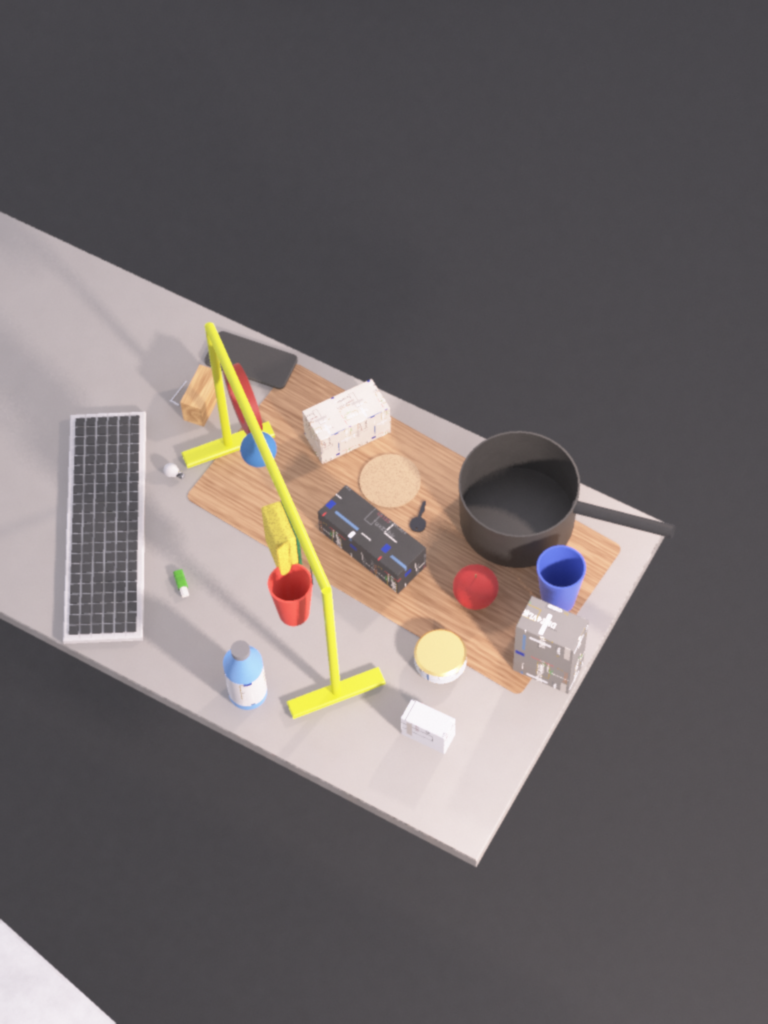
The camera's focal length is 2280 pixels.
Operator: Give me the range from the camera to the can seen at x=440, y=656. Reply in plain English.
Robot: Roughly 3.68 m from the viewpoint.
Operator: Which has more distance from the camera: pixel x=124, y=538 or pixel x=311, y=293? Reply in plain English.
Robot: That's pixel x=311, y=293.
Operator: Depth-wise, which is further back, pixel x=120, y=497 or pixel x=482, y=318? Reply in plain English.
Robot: Pixel x=482, y=318 is the more distant one.
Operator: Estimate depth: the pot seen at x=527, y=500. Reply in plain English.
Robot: 3.85 m, roughly.
